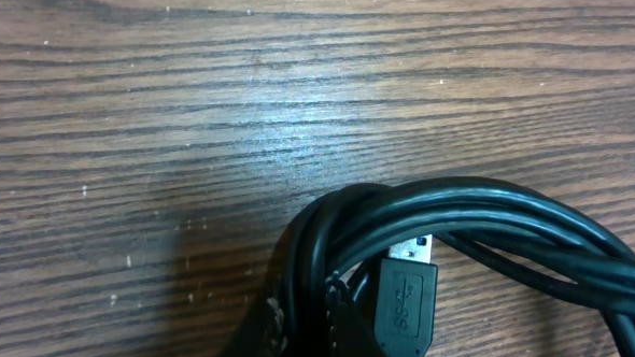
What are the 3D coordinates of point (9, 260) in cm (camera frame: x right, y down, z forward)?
(-8.1, 2.2, 9.0)

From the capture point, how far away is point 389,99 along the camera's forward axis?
115 mm

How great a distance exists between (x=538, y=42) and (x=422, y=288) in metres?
0.102

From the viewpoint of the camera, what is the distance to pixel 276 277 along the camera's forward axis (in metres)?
0.103

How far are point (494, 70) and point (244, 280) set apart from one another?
11.1cm

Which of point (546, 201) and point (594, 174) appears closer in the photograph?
point (546, 201)

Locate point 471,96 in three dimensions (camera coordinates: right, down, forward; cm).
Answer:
(5.4, -2.9, 12.2)

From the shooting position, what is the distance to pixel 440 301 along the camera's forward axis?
11.2 cm

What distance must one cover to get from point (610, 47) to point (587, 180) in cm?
5.4

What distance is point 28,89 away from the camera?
0.094 meters

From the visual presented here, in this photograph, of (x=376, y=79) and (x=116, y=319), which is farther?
(x=376, y=79)

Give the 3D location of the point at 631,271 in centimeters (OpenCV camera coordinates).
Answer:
(8.2, 2.4, 9.2)

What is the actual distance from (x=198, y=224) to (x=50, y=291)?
0.136 feet

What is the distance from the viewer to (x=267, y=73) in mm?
108

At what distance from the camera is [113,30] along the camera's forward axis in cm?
10.0

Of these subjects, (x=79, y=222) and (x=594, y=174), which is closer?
(x=79, y=222)

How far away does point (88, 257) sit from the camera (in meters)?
0.093

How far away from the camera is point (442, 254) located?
114mm

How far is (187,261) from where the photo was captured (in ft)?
0.323

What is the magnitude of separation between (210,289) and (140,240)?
0.024 meters
